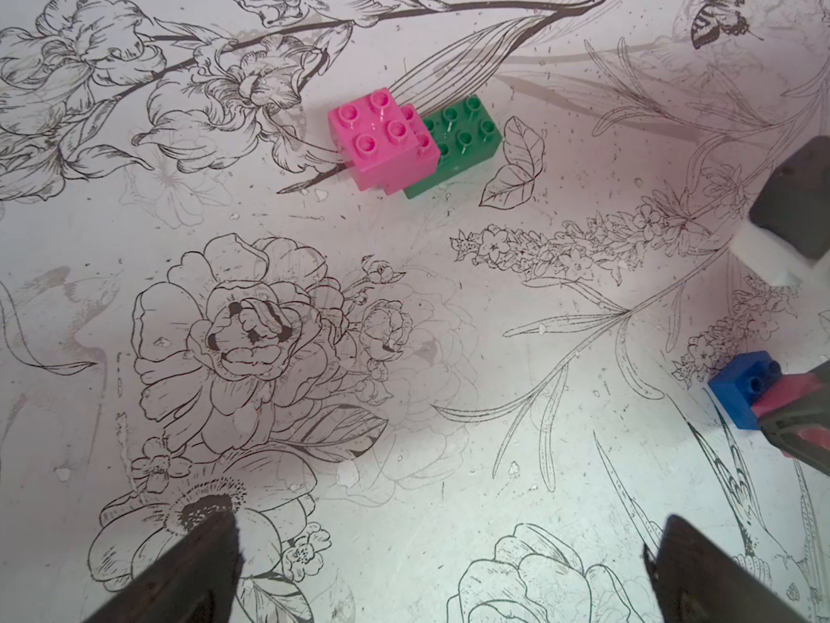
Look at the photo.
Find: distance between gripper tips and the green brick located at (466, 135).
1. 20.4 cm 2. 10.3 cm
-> 1
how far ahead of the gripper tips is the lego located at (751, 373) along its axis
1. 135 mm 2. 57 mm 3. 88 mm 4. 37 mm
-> 1
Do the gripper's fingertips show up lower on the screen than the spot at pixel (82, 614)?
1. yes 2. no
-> 2
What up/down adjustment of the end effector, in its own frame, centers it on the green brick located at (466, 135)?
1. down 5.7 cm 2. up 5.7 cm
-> 2
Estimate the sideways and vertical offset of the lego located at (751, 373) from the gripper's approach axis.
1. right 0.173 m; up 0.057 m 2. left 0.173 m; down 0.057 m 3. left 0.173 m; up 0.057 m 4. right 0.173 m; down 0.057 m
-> 4
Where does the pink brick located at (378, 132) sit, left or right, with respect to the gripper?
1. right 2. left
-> 2
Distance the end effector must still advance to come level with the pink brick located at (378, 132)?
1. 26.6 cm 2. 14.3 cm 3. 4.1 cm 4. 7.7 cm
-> 2
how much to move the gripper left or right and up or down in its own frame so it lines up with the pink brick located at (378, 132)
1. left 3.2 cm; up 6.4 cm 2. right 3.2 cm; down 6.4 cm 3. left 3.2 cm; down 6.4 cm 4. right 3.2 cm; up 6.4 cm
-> 1
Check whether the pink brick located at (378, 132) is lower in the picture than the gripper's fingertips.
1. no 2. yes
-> 1
